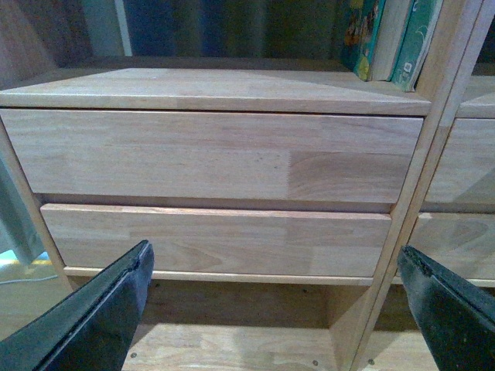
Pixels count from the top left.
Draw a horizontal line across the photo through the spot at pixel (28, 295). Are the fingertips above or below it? In the photo, the fingertips are above the spot at pixel (28, 295).
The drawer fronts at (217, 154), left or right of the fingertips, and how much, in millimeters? About 49 mm to the left, I think.
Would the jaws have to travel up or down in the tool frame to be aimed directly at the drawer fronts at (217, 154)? The gripper should go down.
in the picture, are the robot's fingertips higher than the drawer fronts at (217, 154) No.
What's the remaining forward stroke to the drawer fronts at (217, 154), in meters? Around 0.319 m forward.
